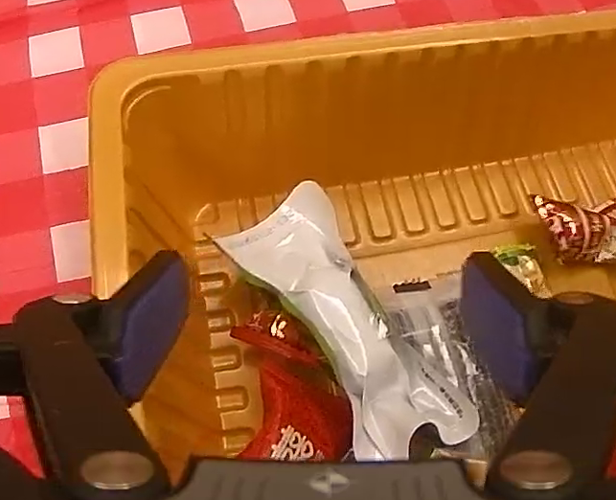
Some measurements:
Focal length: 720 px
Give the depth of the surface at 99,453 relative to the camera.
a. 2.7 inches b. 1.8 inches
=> a
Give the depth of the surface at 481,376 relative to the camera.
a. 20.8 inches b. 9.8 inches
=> b
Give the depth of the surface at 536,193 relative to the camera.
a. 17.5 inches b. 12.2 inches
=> b
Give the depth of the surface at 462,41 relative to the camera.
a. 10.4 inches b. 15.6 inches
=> a
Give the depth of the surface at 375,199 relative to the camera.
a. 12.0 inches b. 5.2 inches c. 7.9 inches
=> a
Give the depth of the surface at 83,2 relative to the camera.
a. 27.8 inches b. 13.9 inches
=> b
